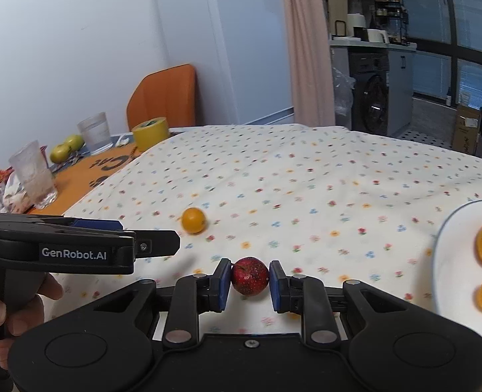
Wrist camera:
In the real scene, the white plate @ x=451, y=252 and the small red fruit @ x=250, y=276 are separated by 14.7 cm, point to point.
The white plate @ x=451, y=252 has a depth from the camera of 12.8 cm.
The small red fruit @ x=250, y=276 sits 12.9 cm from the camera.
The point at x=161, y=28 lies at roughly 108.0 cm from the camera.
